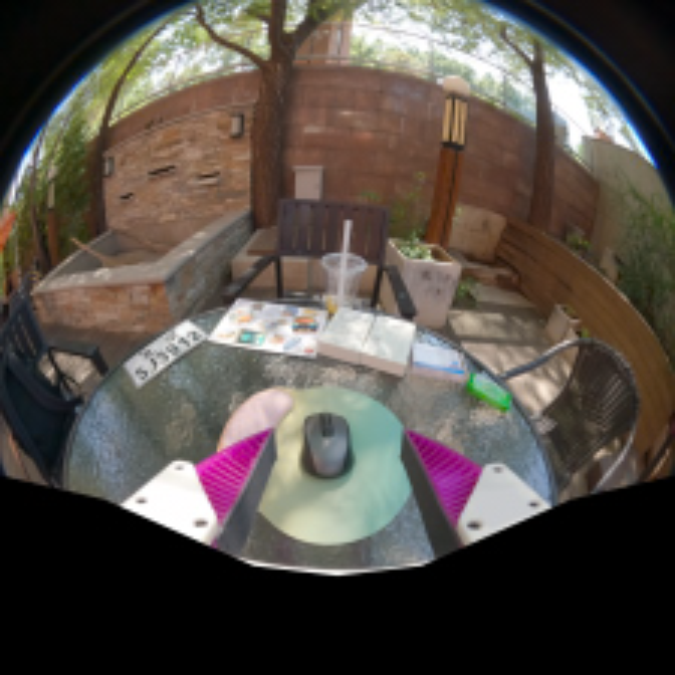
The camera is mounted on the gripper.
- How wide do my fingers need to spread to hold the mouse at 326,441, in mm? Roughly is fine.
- 57 mm
